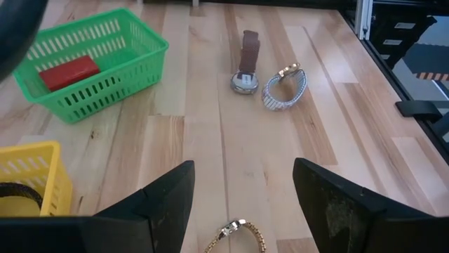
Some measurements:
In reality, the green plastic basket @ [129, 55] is 0.157 metres wide.
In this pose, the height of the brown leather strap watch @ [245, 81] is 0.040 metres.
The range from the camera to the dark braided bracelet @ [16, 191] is 0.195 metres.
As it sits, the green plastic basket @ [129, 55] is 0.055 metres tall.
